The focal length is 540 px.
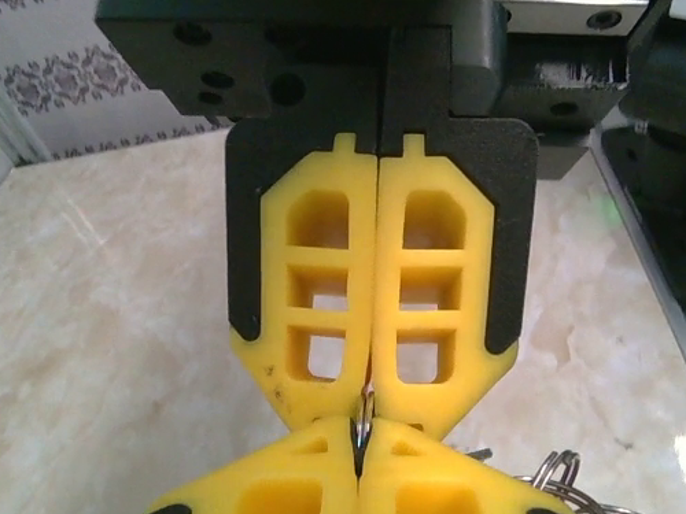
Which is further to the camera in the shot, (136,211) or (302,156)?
(136,211)

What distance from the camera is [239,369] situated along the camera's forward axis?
1.329 feet

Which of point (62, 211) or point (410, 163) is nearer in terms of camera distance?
point (410, 163)

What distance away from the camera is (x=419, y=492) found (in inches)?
2.86

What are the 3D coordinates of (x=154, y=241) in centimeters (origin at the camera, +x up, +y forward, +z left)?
(1.5, 54.3, 18.9)

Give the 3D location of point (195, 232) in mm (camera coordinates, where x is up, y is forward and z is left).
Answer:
(25, 538, 146)

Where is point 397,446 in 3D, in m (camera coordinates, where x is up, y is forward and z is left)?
(-0.029, 0.082, -0.008)

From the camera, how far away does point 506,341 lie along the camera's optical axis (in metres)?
0.095

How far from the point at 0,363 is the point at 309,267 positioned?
0.486m

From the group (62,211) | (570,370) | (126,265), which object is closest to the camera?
(570,370)

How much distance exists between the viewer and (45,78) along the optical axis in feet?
2.384

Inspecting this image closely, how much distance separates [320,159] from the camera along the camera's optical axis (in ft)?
0.310

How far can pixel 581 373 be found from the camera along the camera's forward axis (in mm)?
335

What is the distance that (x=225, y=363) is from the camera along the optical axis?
411 mm

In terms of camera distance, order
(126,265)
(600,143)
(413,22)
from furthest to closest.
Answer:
(126,265) > (600,143) > (413,22)

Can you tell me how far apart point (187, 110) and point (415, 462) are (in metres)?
0.091

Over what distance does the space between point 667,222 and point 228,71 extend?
1.269 feet

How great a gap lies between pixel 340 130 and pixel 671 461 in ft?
0.967

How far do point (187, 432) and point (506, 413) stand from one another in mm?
216

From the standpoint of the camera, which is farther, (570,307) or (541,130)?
(570,307)

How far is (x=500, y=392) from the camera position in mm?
339

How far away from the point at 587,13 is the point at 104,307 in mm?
481

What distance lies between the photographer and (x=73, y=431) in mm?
403
